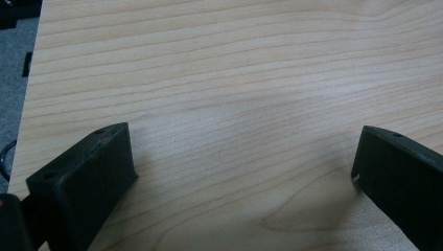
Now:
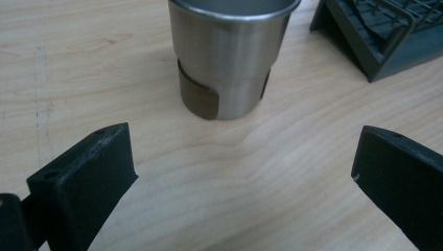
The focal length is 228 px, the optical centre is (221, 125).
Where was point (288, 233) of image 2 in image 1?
[413, 66]
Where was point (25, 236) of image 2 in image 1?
on the gripper
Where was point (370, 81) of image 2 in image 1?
out of view
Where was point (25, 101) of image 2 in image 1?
out of view
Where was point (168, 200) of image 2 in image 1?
[287, 20]
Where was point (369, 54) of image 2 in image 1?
out of view
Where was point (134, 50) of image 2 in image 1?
out of view
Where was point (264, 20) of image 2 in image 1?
out of view
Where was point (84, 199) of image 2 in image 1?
on the gripper
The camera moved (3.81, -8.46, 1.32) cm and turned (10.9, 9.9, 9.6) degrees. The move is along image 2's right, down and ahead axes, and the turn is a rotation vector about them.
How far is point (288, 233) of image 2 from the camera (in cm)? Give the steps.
In image 1: (413, 66)
Lens distortion: small
Corrected for the turn = (413, 66) rotated by (-10.9, -9.9, -9.6) degrees = (341, 91)
Disparity in y = 91 − 233 = -142 px
Pixels from centre = 91 − 125 = -34 px
Depth = (focal length × move down − pixels from centre × move ahead) ÷ disparity = (228 × (-8.46) − (-34) × 1.32) ÷ (-142) = (-1928.88 − (-44.88)) ÷ (-142) = -1884 ÷ (-142) = 13.3 cm
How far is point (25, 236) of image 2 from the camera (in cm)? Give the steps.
In image 1: it moves with the camera, so can't triangulate
Depth ≈ 4.8 cm
